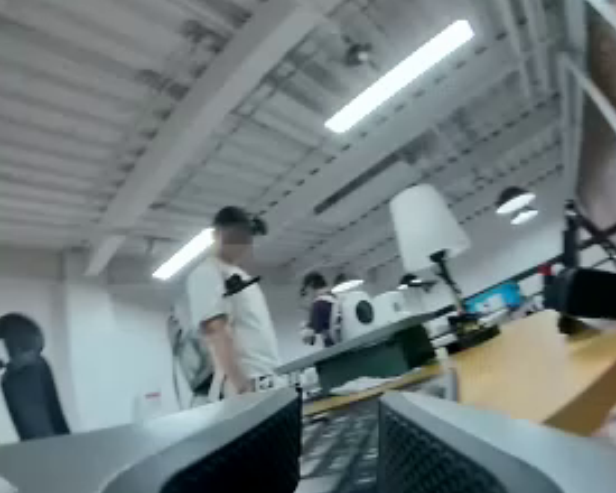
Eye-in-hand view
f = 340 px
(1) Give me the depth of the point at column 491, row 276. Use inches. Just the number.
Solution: 183.2
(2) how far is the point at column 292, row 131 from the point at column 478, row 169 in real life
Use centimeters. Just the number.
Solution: 266.7
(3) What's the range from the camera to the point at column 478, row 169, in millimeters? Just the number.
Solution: 4249
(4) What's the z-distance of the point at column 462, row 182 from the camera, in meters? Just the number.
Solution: 4.456
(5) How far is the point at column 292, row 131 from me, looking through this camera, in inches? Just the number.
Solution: 132.7
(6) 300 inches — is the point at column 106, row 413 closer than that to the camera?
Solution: Yes.
